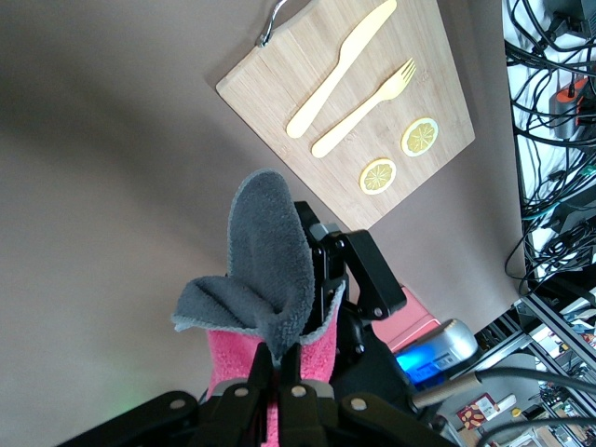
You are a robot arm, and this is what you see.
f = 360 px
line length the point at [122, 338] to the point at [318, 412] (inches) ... 20.9
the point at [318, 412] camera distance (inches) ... 4.2
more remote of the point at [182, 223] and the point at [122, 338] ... point at [122, 338]
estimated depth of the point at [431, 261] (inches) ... 30.9
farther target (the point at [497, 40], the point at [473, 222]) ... point at [473, 222]
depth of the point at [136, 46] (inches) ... 12.4
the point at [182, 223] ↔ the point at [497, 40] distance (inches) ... 18.8
